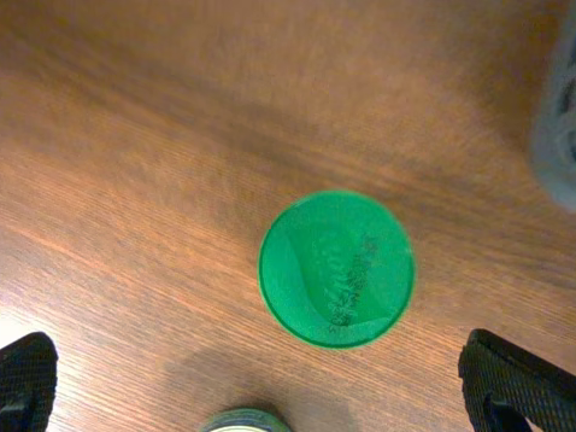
### Measure the width of the green-lidded jar at [336, 273] from the image.
Roughly 0.063 meters.

